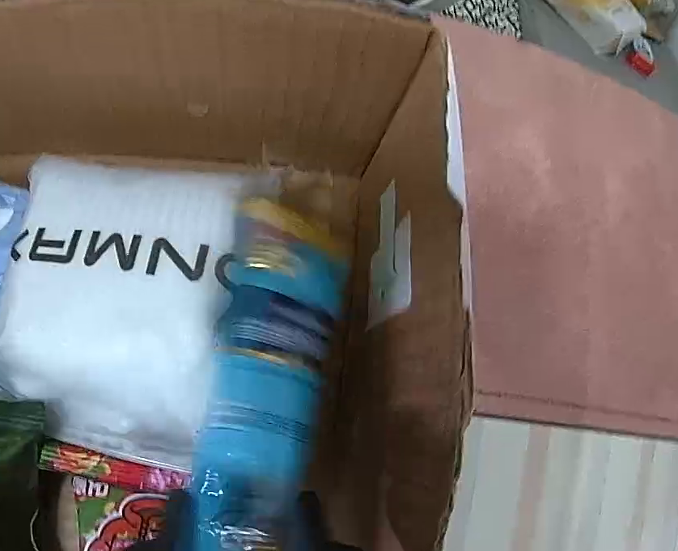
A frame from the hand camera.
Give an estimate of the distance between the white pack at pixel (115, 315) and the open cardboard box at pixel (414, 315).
Roughly 3 inches.
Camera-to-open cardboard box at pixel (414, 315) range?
Roughly 5 inches.
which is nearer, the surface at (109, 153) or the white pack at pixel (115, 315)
The white pack at pixel (115, 315).
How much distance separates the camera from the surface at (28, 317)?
Roughly 5 inches.
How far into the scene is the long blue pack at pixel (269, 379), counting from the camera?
Roughly 5 inches.
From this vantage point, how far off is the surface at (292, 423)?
Roughly 5 inches.
